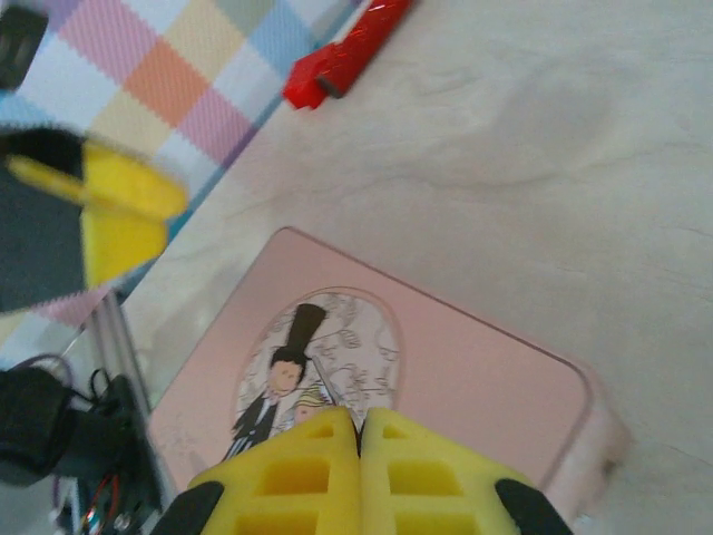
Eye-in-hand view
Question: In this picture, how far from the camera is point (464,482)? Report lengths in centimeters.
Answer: 6.4cm

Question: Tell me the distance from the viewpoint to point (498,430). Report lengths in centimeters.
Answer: 16.7cm

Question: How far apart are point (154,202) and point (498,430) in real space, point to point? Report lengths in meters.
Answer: 0.223m

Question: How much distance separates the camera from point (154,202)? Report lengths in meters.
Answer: 0.262m

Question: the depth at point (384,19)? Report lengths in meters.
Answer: 0.526m

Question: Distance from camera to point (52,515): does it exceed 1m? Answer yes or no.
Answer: no

